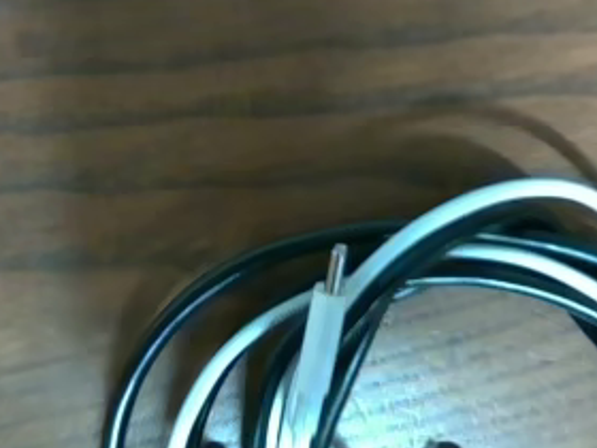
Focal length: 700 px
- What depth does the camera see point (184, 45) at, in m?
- 0.133 m from the camera.
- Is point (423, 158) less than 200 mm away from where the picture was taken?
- Yes
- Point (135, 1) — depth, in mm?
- Somewhere near 132 mm.
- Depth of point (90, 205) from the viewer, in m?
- That's 0.135 m.
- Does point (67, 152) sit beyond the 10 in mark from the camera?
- No
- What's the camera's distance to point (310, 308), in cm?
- Looks like 12.3 cm.
